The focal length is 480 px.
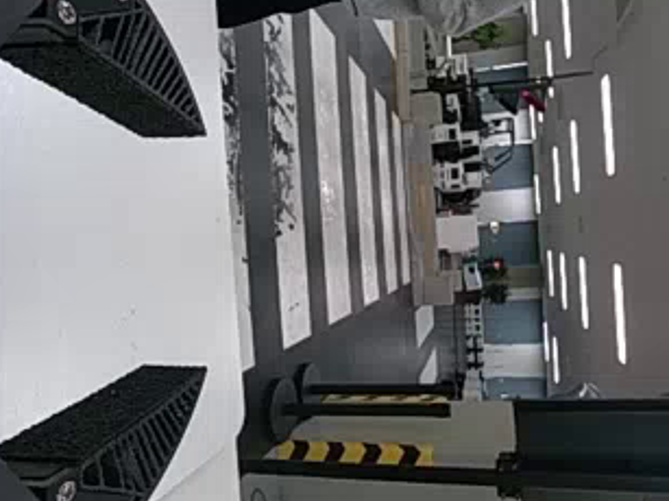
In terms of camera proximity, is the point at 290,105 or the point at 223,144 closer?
the point at 223,144

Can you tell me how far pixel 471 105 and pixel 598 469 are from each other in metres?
8.707

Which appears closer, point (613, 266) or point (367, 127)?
point (367, 127)

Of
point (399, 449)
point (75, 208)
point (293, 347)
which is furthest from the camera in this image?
point (293, 347)

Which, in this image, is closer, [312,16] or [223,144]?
[223,144]

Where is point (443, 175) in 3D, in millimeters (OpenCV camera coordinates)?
(2117, -1456, 9016)

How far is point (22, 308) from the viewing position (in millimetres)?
415

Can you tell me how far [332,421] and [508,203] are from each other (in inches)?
352.53

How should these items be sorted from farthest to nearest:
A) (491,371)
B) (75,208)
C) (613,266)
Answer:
(491,371) → (613,266) → (75,208)

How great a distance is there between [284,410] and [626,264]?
188.48 inches

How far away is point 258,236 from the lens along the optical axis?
2414 mm

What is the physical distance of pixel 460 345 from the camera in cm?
1096.5

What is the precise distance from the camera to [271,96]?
2653mm

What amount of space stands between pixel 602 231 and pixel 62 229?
7.309 m

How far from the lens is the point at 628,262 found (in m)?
5.304

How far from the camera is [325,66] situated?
355.3 cm

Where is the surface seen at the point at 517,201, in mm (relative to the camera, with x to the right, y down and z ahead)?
(4118, -1104, 10331)

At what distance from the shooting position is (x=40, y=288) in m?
0.430

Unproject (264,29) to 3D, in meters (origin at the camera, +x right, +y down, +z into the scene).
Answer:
(-0.378, -1.218, 2.623)

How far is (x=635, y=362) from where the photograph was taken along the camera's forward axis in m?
5.239

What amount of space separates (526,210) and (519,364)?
3467 mm

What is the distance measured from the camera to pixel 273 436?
2.402 meters

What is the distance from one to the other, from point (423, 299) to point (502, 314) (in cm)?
464.3
